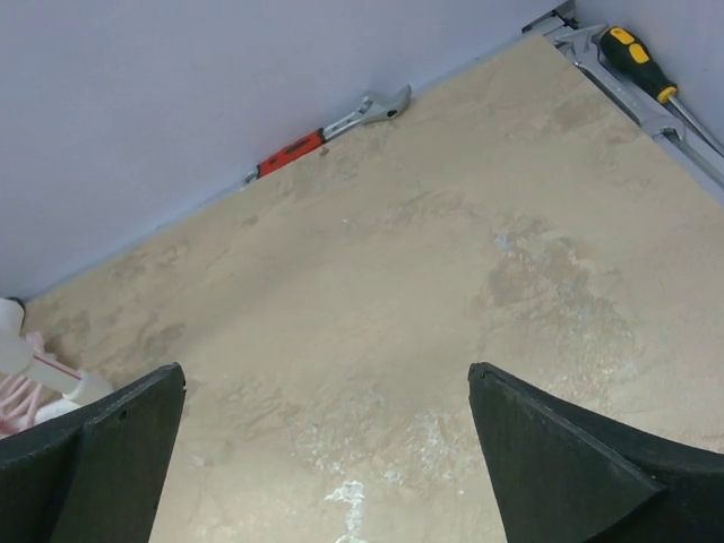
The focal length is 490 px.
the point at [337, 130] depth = 624 mm
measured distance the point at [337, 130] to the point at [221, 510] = 448 mm
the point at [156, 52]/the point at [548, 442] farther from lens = The point at [156, 52]
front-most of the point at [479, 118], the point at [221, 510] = The point at [221, 510]
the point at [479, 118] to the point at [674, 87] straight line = 179 mm
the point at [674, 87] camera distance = 475 mm
